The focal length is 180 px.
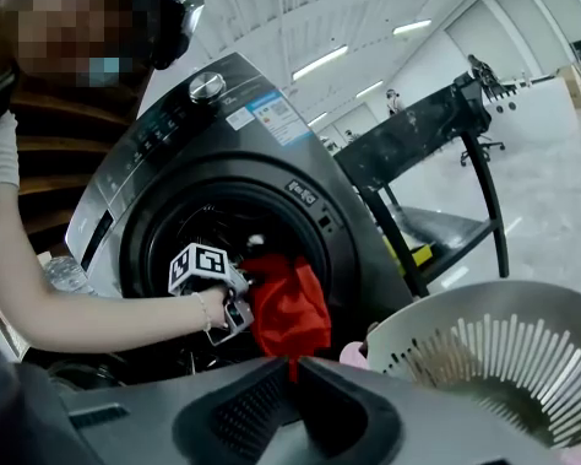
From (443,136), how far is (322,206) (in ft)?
1.52

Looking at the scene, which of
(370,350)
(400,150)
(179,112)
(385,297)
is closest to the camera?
(370,350)

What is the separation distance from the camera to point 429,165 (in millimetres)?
2599

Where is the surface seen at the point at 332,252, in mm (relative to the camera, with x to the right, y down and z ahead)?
(80, 36, 342)

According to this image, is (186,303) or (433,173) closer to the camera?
(186,303)

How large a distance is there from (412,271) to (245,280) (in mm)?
540

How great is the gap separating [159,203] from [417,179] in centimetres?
307.2

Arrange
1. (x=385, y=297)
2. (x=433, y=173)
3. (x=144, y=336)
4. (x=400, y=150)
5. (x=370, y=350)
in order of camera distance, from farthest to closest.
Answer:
1. (x=433, y=173)
2. (x=400, y=150)
3. (x=385, y=297)
4. (x=370, y=350)
5. (x=144, y=336)

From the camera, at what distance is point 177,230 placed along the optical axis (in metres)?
0.34

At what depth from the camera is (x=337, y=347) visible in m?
0.36

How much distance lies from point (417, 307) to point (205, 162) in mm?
402

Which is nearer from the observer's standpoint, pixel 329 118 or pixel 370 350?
pixel 370 350

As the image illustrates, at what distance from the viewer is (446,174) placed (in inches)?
76.22

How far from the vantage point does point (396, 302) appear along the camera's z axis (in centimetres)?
36.8

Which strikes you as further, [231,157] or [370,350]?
[231,157]

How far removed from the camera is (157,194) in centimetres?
29.7

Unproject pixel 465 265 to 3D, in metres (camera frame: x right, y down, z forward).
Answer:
(0.898, 0.132, 0.719)

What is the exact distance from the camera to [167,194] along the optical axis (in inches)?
11.86

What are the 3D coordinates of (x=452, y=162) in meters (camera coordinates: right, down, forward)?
(2.274, -1.099, 2.095)

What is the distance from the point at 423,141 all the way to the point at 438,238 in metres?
0.43

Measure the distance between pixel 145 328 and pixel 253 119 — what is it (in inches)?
13.98

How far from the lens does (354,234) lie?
338 millimetres

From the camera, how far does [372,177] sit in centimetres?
46.9
